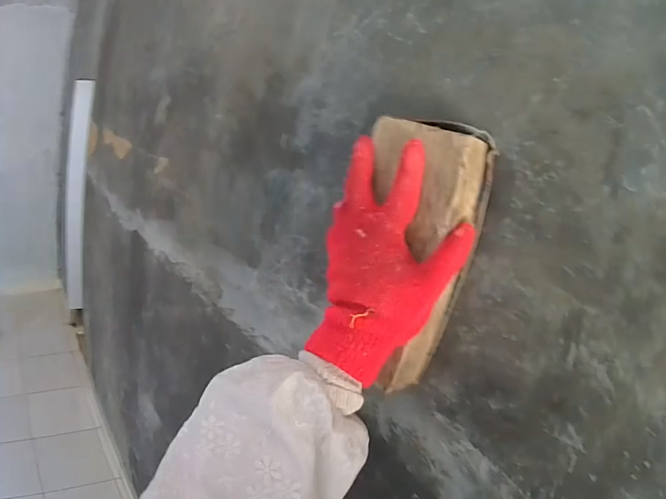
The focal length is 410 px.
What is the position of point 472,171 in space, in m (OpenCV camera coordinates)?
(0.103, -0.058, 0.287)

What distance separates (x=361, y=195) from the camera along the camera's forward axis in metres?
0.320

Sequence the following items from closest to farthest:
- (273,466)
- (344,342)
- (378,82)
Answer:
(273,466) → (344,342) → (378,82)

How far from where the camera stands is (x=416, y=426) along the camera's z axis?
367 millimetres

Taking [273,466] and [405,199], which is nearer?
[273,466]

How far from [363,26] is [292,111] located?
14.7 cm

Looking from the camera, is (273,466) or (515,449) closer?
(273,466)

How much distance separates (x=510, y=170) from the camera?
294 mm

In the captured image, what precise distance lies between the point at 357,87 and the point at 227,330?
0.431 m

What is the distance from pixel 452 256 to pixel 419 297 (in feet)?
0.125

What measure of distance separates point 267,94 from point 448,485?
1.693 feet

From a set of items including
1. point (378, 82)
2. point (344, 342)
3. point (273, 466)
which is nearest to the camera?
point (273, 466)

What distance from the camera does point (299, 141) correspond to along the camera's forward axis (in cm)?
48.2

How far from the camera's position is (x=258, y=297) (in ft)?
1.868

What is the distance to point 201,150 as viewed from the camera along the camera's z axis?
688mm

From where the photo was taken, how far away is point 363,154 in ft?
1.080

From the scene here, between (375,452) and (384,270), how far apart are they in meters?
0.237

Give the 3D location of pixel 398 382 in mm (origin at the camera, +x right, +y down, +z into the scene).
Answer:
(58, 113, 338)

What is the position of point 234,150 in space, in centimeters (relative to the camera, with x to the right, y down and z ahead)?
(-14.5, -15.2, 59.8)

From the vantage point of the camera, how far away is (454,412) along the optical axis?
33.6 centimetres

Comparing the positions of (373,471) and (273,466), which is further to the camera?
(373,471)

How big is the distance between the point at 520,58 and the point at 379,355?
256 millimetres

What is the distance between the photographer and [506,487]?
0.289 m
